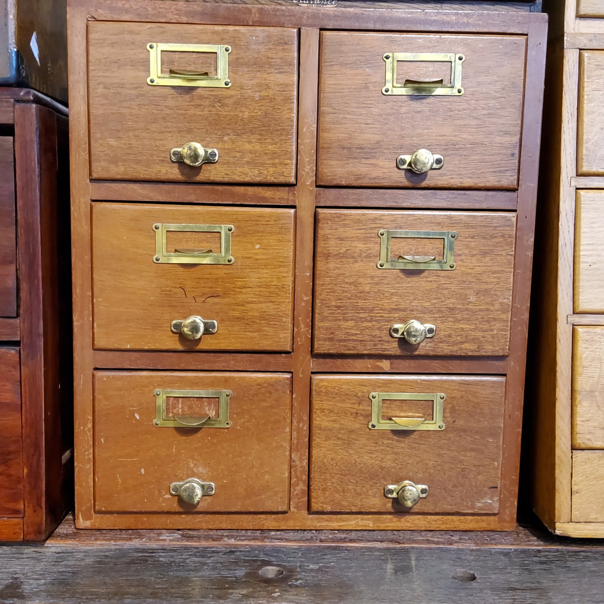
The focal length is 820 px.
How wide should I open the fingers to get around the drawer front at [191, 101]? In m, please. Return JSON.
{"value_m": 0.182}
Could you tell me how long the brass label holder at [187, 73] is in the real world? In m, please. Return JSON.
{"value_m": 0.069}
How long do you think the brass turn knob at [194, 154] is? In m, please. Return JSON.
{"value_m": 0.042}
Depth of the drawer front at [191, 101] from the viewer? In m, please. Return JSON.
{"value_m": 0.722}
